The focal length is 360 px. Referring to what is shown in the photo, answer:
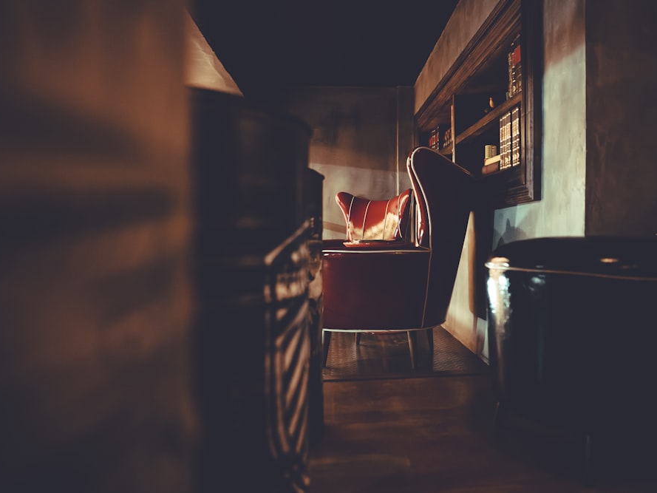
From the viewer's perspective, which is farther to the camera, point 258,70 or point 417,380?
point 258,70

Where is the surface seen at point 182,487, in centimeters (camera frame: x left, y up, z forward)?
(22, -36, 52)

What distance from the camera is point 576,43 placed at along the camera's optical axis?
1362mm

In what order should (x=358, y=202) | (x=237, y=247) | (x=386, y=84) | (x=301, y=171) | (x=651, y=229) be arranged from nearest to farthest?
(x=237, y=247) < (x=301, y=171) < (x=651, y=229) < (x=358, y=202) < (x=386, y=84)

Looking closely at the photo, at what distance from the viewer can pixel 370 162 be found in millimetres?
4599

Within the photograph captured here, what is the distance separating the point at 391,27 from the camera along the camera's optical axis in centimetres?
317

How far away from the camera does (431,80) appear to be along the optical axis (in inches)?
144

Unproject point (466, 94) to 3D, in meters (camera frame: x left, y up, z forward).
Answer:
(-1.07, 1.18, 2.83)

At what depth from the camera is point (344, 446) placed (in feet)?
3.91

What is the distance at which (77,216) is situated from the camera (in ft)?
1.76

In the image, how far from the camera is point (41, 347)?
479 millimetres

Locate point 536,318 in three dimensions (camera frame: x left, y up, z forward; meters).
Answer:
(-0.58, -0.20, 1.04)

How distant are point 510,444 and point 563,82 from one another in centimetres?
136

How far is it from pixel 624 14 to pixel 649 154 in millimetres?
500

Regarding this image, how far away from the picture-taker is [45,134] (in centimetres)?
53

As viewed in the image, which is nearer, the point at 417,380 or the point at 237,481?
the point at 237,481

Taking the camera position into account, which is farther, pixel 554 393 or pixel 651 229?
pixel 651 229

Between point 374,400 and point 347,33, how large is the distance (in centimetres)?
312

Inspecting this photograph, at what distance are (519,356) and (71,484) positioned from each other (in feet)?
3.60

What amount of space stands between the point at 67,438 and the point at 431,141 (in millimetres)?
4130

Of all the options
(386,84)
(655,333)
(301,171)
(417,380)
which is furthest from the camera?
(386,84)

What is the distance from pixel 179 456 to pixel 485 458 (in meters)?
1.00

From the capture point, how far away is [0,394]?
0.45 m
